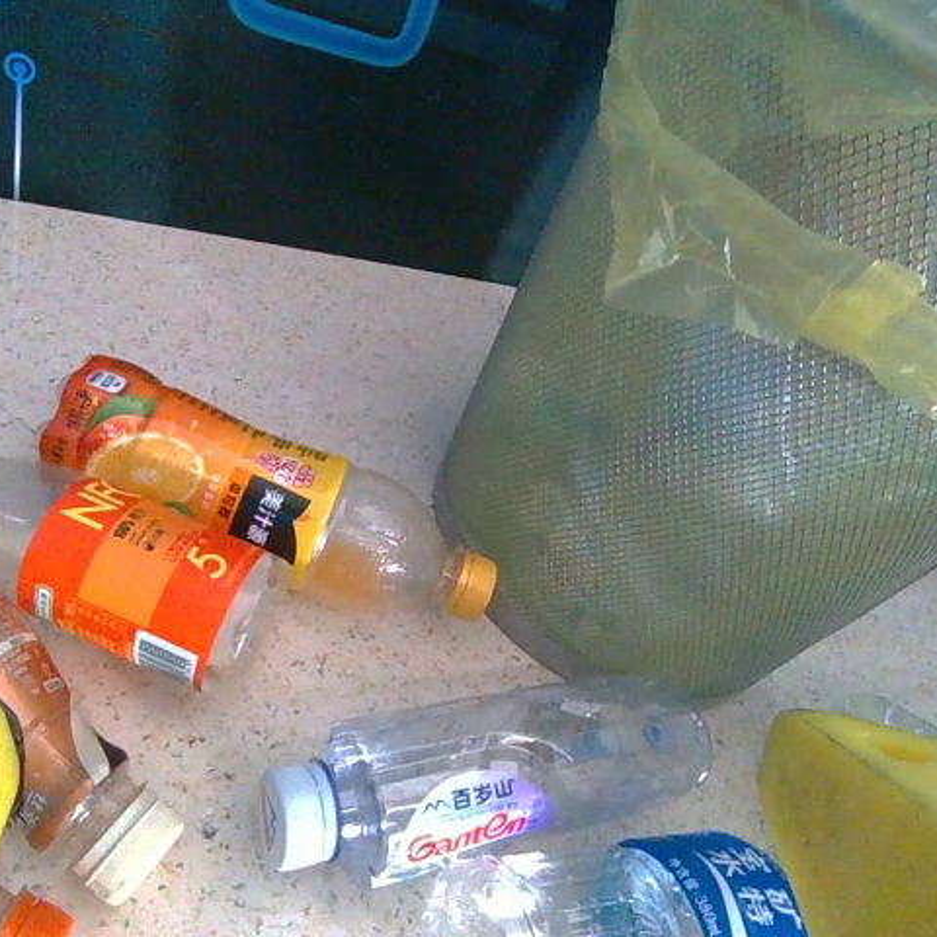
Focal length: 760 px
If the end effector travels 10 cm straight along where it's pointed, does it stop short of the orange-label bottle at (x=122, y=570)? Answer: Yep
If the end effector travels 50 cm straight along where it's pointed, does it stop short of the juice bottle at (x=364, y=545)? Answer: Nope
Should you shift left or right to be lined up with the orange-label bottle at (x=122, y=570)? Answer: Left
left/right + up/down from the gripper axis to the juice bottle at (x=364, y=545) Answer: 1.0 cm to the left; 10.3 cm down
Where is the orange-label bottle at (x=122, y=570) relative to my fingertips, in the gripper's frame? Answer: 9.3 cm to the left; 8.1 cm down; 15.2 cm forward
